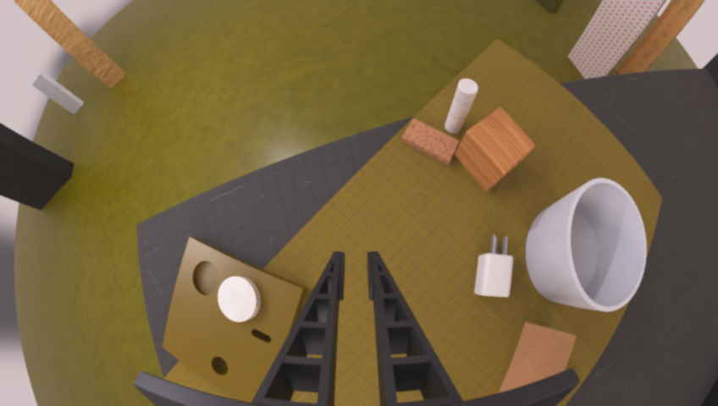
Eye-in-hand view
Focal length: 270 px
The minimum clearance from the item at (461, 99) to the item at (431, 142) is 0.9 centimeters.
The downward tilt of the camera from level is 74 deg.
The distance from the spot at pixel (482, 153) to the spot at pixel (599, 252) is 18.8 centimeters.
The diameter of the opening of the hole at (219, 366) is 2.2 centimeters.
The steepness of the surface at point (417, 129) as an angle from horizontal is 0 deg.
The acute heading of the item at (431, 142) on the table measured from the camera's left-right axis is 31 deg.
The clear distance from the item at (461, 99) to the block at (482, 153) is 1.7 centimeters.
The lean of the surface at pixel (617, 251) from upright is 3 deg.
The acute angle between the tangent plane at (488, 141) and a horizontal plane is 0 deg.
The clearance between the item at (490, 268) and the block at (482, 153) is 4.6 centimeters.
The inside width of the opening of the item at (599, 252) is 10.6 centimeters.
